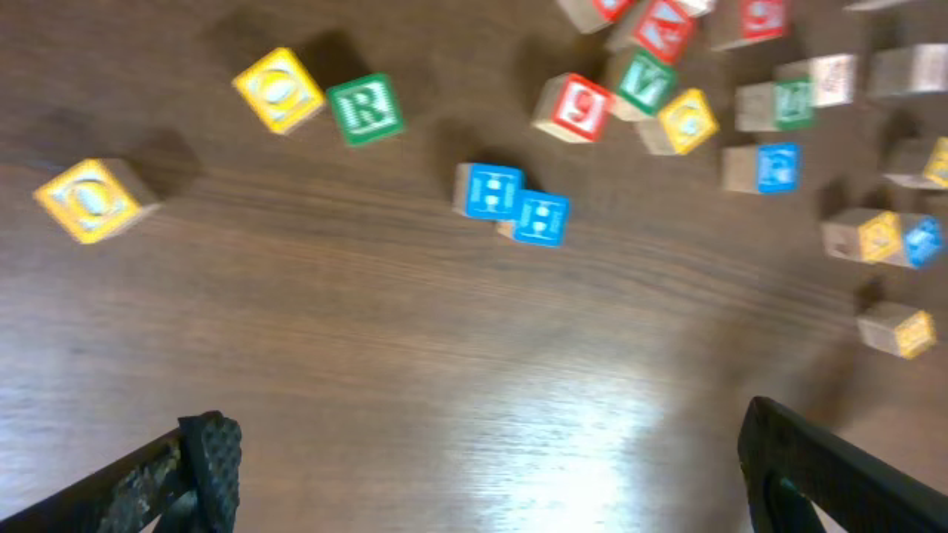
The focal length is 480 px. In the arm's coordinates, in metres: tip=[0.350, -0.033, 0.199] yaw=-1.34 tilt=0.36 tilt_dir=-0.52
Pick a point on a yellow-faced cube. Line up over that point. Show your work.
Yellow-faced cube: at (274, 83)
Spot straight below the gripper: (388, 255)
Gap right in the picture ≈ -0.056 m
Gap up in the picture ≈ 0.094 m
Picture right, in the arm's axes = (cos(yaw), sin(yaw)) = (cos(-1.34), sin(-1.34)) = (0.229, -0.973)
Picture up, in the arm's axes = (-sin(yaw), cos(yaw)) = (0.973, 0.229)
Move = gap right × picture right + gap up × picture up = -0.056 × (0.229, -0.973) + 0.094 × (0.973, 0.229) = (0.079, 0.076) m
New position = tip + move = (0.350, -0.033) + (0.079, 0.076) = (0.429, 0.043) m
Distance to move = √(0.079² + 0.076²) = 0.110 m
Already lined up (within 0.02 m)? 0.110 ≥ 0.02, so no
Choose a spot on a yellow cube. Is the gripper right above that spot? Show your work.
Yellow cube: at (97, 199)
Spot straight below the gripper: (388, 255)
Gap right in the picture ≈ -0.140 m
Gap up in the picture ≈ 0.038 m
Picture right, in the arm's axes = (cos(yaw), sin(yaw)) = (cos(-1.34), sin(-1.34)) = (0.229, -0.973)
Picture up, in the arm's axes = (-sin(yaw), cos(yaw)) = (0.973, 0.229)
Move = gap right × picture right + gap up × picture up = -0.140 × (0.229, -0.973) + 0.038 × (0.973, 0.229) = (0.005, 0.145) m
New position = tip + move = (0.350, -0.033) + (0.005, 0.145) = (0.355, 0.112) m
Distance to move = √(0.005² + 0.145²) = 0.145 m
Lined up (within 0.02 m)? 0.145 ≥ 0.02, so no
